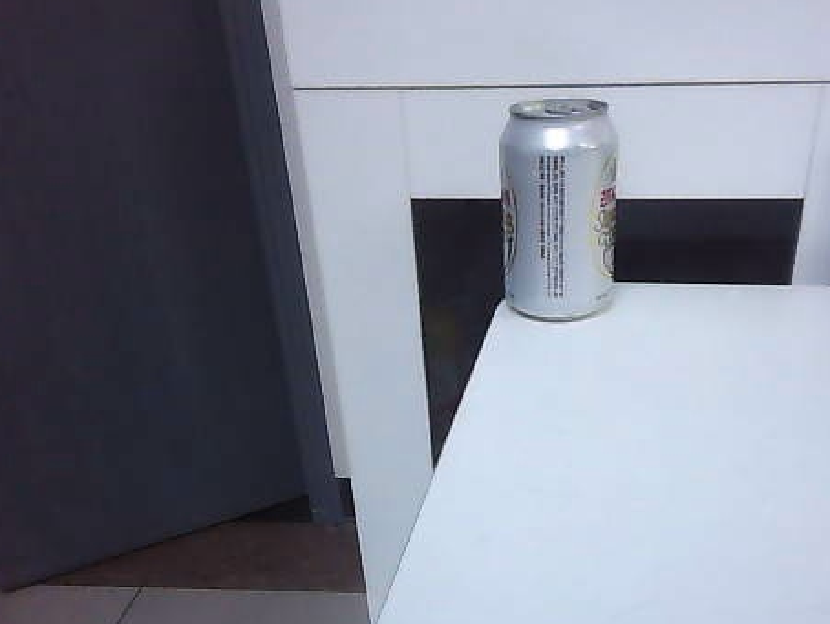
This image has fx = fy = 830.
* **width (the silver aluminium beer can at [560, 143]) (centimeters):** 6.2
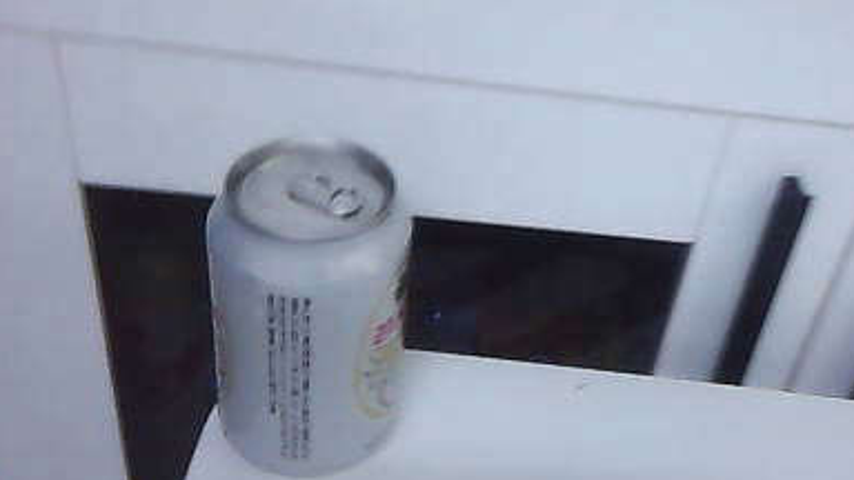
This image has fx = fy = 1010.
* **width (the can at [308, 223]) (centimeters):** 5.8
